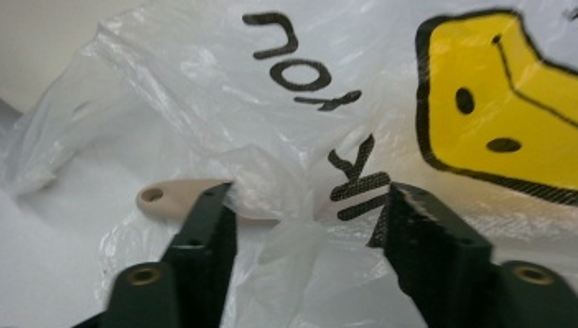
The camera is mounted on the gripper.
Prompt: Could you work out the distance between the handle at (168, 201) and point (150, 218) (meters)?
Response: 0.018 m.

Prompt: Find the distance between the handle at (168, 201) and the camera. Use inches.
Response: 7.0 in.

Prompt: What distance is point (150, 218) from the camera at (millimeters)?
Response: 186 mm.

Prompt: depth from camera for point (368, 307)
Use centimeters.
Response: 15.1 cm.

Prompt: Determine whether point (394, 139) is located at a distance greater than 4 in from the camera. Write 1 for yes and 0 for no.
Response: 1

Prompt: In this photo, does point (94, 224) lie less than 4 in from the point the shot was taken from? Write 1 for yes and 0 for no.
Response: 0

